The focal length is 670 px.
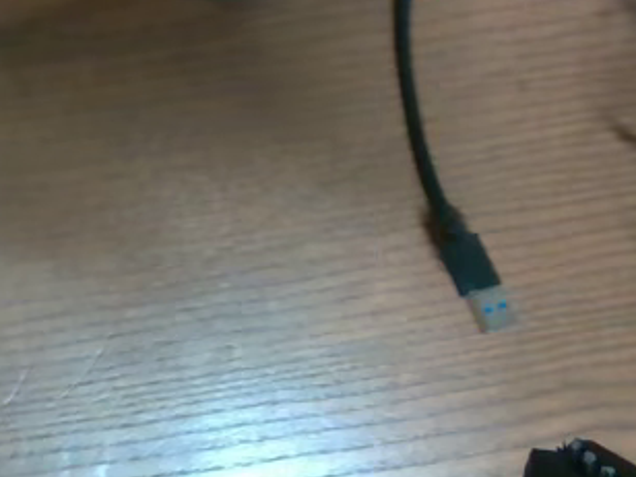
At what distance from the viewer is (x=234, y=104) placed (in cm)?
20.7

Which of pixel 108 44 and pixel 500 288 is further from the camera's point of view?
pixel 500 288

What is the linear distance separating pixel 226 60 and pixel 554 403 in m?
0.158

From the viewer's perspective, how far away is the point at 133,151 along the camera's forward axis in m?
0.200

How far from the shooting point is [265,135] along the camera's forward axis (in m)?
0.210

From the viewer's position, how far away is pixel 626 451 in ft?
0.800

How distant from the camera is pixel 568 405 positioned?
238 millimetres

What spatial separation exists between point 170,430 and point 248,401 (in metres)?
0.026

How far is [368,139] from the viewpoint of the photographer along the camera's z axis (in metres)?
0.217

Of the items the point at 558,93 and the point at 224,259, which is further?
the point at 558,93

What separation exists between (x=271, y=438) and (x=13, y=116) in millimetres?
128

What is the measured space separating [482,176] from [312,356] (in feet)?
0.265

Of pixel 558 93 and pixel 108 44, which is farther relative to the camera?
pixel 558 93

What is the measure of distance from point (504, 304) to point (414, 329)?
0.101 feet

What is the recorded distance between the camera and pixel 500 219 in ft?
0.751

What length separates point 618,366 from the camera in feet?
0.792

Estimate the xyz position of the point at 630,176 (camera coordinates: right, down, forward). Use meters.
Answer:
(0.105, -0.021, 0.239)

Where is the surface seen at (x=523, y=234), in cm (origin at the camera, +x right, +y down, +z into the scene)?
(6.7, -0.1, 23.1)

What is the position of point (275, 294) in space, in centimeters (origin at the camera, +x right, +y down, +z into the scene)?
(-1.4, 1.8, 21.3)

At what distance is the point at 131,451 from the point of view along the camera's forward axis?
8.05 inches

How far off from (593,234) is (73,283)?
0.172m
